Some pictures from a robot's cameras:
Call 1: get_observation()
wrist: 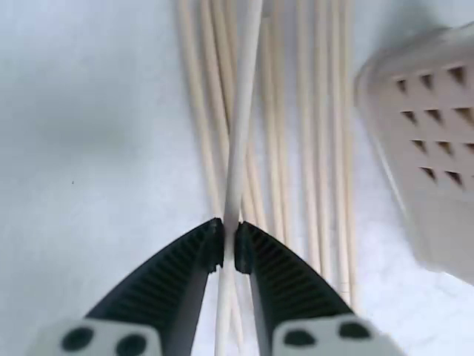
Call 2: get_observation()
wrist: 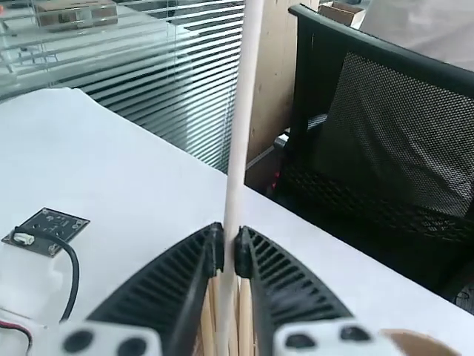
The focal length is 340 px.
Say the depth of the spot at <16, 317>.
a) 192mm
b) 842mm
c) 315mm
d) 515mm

c

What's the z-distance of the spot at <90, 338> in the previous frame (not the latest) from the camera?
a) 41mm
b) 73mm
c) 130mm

b

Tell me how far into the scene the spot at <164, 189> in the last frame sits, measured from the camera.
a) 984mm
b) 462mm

b

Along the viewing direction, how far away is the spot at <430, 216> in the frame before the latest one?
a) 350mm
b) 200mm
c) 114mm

b

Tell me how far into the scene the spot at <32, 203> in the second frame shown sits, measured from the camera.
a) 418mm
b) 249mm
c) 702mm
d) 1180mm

a

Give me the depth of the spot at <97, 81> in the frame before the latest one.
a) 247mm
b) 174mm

b

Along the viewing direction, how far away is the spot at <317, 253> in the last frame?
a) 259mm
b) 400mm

b

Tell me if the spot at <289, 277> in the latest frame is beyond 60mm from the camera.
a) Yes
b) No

a

